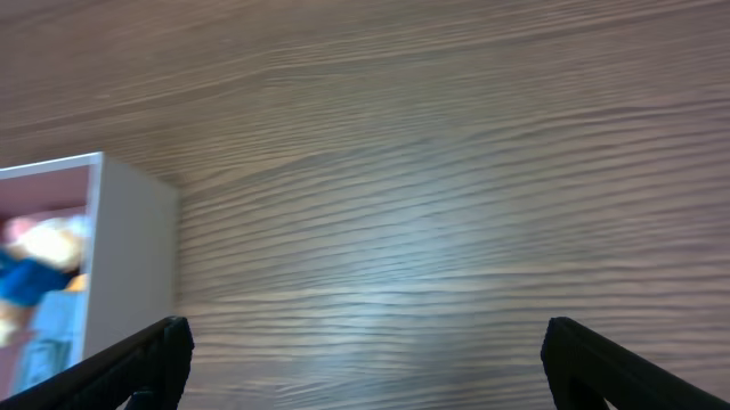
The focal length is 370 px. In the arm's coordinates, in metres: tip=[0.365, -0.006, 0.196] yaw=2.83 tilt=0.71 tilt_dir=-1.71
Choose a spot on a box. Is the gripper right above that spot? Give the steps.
Box: at (82, 320)
Spot straight below the gripper: (399, 316)
Error right in the image ≈ -0.198 m
Error up in the image ≈ -0.003 m
Image right, in the arm's axes = (cos(yaw), sin(yaw)) = (cos(2.83), sin(2.83)) = (-0.952, 0.307)
Image up, in the arm's axes = (-sin(yaw), cos(yaw)) = (-0.307, -0.952)
Move = error right × image right + error up × image up = -0.198 × (-0.952, 0.307) + (-0.003) × (-0.307, -0.952) = (0.189, -0.058) m
Goal = tip + move = (0.365, -0.006) + (0.189, -0.058) = (0.554, -0.064) m
Length of the move = √(0.189² + (-0.058)²) = 0.198 m
Lined up (within 0.02 m)? 0.198 ≥ 0.02, so no
